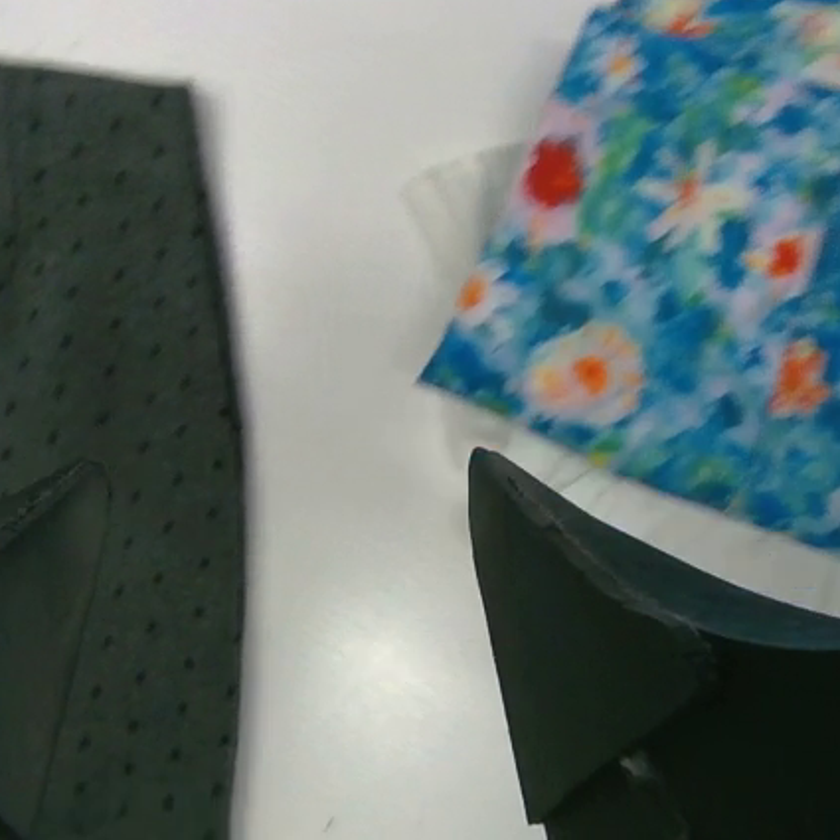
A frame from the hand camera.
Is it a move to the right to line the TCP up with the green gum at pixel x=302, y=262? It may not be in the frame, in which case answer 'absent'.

absent

Estimate the left/right move needed to align the gripper with the floral skirt at pixel x=726, y=267. Report lengths in cm. It may not be in the frame, in which case answer 'absent'.

right 14.6 cm

